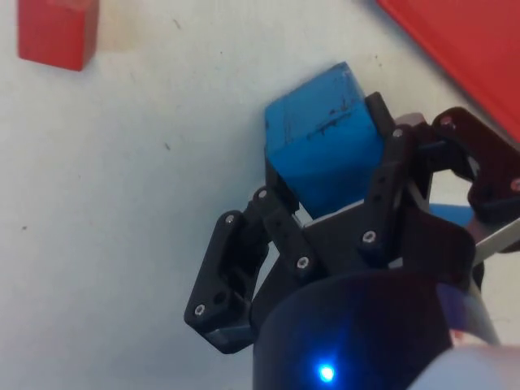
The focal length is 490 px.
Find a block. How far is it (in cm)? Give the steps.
Pixel: (57, 28)
Edge pixels: (18, 35), (96, 35)
Apparent size = 96 - 18 = 78 px
True size ~ 3.4 cm
Distance from the camera = focal length * true size / apparent size = 490 * 3.4 / 78 = 21.4 cm
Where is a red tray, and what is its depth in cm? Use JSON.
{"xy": [472, 36], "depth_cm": 25.3}
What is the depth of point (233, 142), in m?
0.287
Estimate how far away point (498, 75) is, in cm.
26.6
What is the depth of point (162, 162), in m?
0.294
